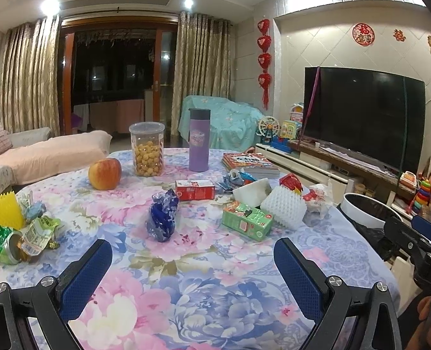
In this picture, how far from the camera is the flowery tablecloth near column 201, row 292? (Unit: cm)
~20.8 cm
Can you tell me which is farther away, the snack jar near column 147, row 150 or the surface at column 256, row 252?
the snack jar near column 147, row 150
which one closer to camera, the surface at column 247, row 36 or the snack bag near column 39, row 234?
the snack bag near column 39, row 234
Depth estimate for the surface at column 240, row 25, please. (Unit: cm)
~249.0 cm
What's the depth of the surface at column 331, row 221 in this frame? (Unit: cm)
~37.0 cm
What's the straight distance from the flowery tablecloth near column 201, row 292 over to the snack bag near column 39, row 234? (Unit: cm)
~27.7 cm
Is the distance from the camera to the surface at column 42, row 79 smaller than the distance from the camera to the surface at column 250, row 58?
yes
